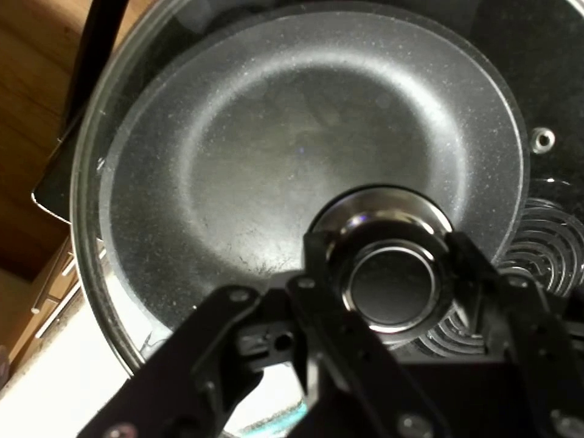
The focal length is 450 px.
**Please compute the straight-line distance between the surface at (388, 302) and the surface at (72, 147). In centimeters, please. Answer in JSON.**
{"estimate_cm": 24}

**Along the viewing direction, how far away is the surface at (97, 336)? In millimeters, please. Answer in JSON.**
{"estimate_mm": 455}

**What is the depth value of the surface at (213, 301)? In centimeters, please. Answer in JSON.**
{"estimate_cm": 12}

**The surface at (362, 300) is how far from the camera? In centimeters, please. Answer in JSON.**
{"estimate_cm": 16}

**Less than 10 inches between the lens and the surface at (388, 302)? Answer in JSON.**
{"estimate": true}

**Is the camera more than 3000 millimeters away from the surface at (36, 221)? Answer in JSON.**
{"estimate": false}

